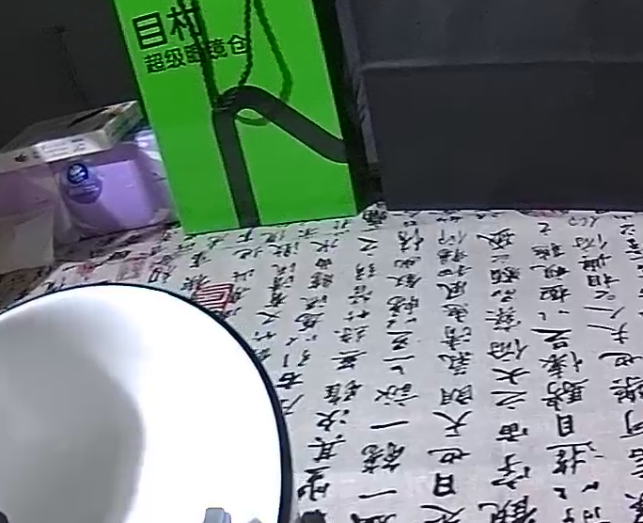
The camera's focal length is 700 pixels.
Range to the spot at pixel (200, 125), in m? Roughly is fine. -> 0.63 meters
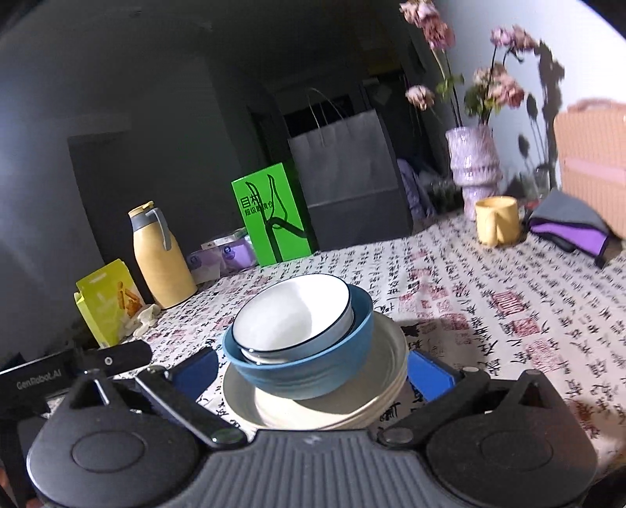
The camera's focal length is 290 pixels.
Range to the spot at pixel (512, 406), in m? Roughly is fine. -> 0.06 meters
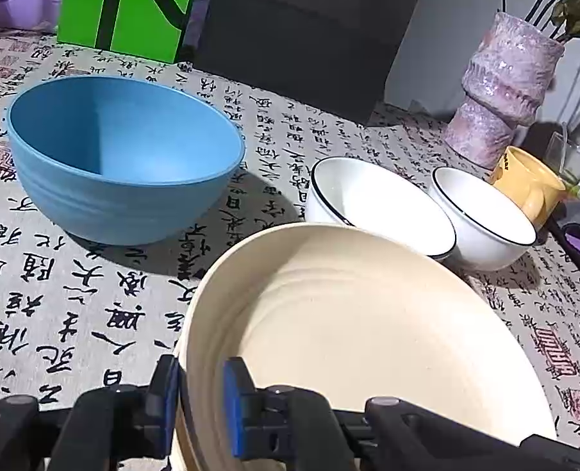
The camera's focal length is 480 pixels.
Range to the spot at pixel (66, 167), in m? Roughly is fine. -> 0.22 meters
